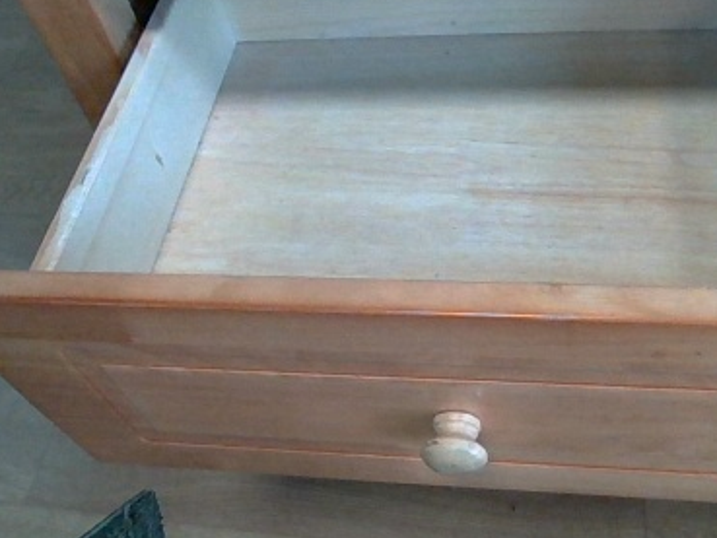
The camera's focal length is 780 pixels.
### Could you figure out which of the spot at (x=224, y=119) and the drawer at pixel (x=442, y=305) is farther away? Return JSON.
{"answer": "spot at (x=224, y=119)"}

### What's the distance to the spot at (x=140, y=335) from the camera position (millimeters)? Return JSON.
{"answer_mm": 272}

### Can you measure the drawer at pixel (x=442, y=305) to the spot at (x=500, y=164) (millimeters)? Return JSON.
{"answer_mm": 203}

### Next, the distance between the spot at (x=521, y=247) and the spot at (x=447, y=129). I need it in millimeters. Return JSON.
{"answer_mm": 94}

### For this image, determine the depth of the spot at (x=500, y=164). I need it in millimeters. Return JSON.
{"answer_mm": 420}

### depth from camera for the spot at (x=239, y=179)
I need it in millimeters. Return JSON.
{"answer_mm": 440}

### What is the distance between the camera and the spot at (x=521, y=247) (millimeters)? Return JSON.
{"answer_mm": 384}

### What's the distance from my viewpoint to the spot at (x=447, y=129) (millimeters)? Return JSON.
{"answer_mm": 441}

